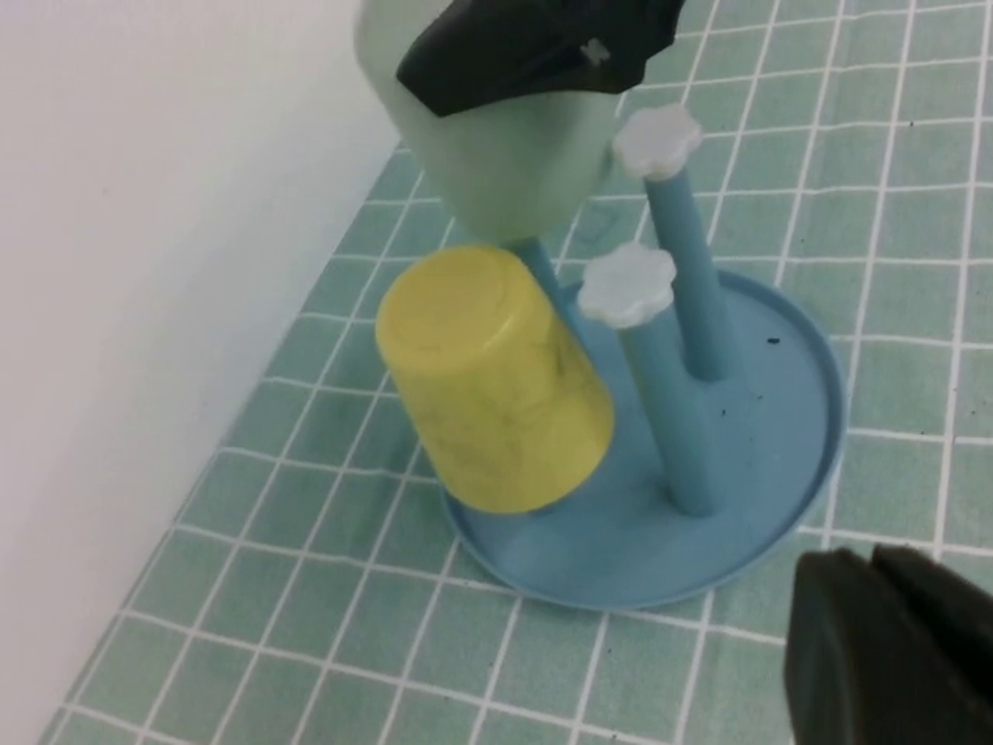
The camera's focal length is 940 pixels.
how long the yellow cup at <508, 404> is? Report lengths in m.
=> 0.099
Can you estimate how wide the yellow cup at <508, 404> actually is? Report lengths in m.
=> 0.063
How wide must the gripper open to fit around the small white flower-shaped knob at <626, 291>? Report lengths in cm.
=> 3.0
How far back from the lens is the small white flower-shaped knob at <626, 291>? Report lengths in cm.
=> 29.1
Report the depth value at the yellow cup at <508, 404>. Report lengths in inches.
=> 12.3
